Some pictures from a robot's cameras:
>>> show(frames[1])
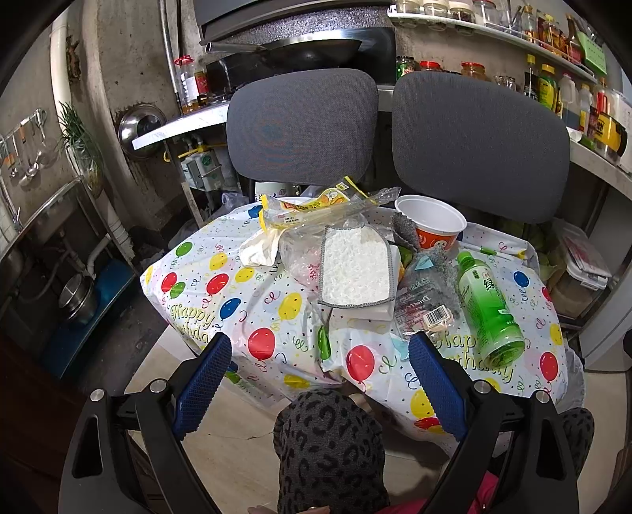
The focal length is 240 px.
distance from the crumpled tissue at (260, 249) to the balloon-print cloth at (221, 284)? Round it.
4 inches.
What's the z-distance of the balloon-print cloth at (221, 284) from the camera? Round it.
17 inches.
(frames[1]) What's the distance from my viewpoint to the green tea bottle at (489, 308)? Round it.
10 inches.
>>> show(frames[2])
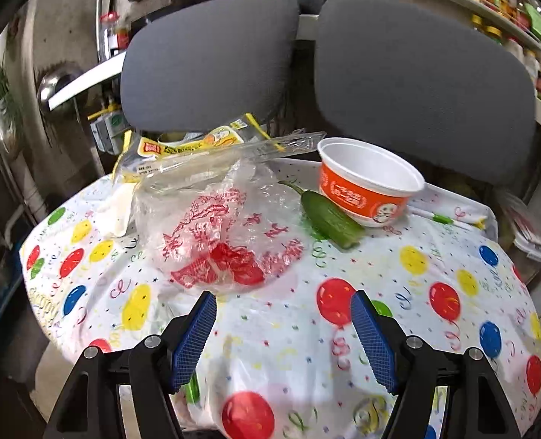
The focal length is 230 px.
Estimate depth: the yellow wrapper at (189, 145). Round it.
11 inches.
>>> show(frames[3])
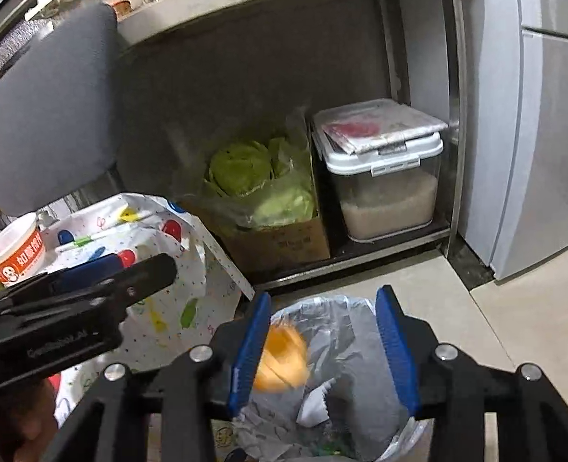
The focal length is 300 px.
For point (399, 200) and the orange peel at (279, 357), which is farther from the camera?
Point (399, 200).
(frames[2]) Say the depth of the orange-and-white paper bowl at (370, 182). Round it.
8 inches.
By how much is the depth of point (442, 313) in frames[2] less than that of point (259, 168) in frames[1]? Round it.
16 inches.
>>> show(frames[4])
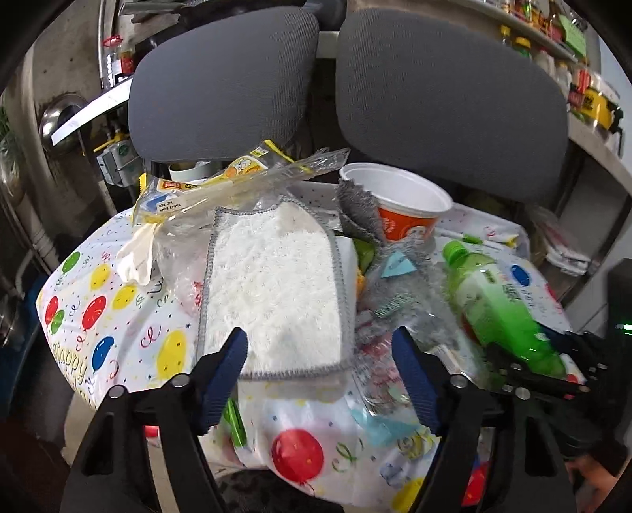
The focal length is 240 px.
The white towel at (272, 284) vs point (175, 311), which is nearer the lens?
The white towel at (272, 284).
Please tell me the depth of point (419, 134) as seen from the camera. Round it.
11 inches.
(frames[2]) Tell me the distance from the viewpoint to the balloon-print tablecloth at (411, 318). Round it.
7 inches.
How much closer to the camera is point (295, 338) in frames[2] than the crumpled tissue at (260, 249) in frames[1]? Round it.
10 inches.
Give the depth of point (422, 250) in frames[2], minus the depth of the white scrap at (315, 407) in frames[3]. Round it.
-9 inches.
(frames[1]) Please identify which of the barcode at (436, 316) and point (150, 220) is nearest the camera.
The barcode at (436, 316).
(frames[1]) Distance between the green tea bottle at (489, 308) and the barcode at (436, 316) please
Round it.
3 inches.
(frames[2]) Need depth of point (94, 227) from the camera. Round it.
11 inches.
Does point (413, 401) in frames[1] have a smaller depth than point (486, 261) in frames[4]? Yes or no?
No.
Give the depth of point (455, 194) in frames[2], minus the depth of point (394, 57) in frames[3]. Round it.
-17 inches.
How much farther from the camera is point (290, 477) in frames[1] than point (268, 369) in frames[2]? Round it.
3 inches.
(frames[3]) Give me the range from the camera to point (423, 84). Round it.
26 inches.
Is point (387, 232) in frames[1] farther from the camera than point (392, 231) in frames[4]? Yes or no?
Yes.
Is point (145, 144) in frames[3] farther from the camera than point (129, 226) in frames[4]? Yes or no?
Yes.
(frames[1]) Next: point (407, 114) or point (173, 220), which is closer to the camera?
Point (407, 114).
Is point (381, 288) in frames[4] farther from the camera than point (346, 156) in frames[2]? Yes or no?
No.
